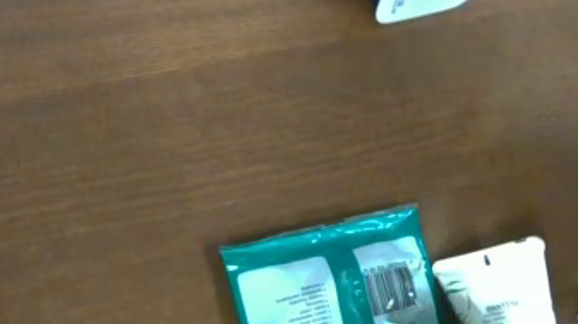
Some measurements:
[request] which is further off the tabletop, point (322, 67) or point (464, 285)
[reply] point (464, 285)
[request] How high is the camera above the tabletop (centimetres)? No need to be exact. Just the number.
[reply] 38
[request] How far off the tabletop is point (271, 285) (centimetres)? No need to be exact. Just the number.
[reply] 2
